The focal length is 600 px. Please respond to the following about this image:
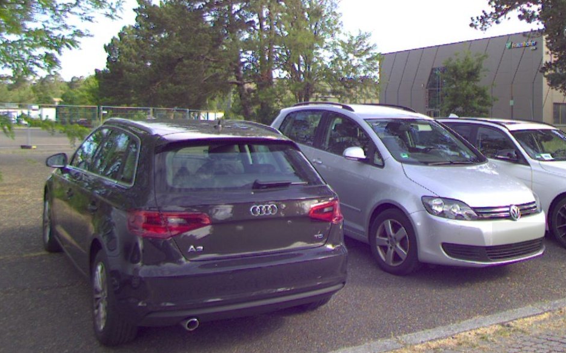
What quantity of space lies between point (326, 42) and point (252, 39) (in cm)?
556

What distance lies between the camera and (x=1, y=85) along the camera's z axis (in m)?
11.3

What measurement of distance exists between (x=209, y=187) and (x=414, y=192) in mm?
2470

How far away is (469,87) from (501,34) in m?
17.0

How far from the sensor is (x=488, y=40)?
60.7 metres

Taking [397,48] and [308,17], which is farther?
[397,48]

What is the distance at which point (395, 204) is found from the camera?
228 inches

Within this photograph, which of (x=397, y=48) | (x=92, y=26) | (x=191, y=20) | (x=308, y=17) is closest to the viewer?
(x=92, y=26)

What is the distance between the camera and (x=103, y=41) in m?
74.4

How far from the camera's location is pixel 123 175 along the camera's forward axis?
4.09 meters

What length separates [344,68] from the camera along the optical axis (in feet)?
142

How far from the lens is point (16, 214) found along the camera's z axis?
7862mm

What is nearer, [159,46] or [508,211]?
[508,211]

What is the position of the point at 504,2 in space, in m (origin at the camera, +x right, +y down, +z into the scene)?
(7.57, -5.71, 19.35)

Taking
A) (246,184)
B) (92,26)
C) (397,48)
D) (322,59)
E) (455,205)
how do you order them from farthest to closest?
(397,48), (322,59), (92,26), (455,205), (246,184)

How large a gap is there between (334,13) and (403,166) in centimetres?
3978

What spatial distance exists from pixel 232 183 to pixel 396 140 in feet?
13.6

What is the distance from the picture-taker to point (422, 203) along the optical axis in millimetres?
5498

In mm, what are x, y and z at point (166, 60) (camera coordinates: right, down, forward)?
(-9007, -8793, 47128)

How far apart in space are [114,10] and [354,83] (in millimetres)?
40290

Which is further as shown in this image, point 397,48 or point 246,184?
point 397,48

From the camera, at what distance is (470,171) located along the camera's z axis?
5774mm

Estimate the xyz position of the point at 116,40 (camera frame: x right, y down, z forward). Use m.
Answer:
(-20.22, -16.09, 74.00)
